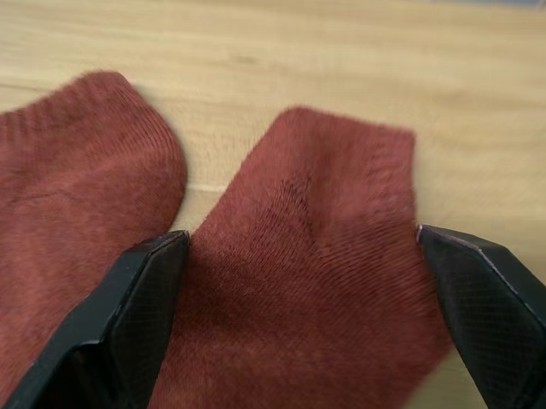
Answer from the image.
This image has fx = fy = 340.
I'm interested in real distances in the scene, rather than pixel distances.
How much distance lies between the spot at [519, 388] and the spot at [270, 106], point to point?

The distance is about 11.4 cm.

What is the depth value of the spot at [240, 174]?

It's 11.4 cm away.

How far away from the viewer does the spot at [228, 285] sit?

It's 9.3 cm away.

